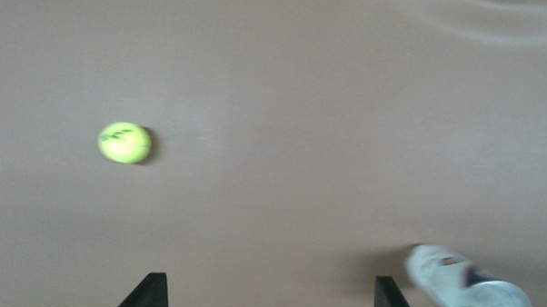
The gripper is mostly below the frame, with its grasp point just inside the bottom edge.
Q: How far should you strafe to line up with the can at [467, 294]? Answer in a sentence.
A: For the fingers to line up with the can at [467, 294], the hand should shift 20.8 cm to the right.
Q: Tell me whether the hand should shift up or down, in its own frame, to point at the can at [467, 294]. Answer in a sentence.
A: In the end effector's frame, the vertical direction toward the can at [467, 294] is down.
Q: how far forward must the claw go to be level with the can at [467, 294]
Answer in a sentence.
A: The fingertips would draw level with the can at [467, 294] after a forward move of 22.5 cm.
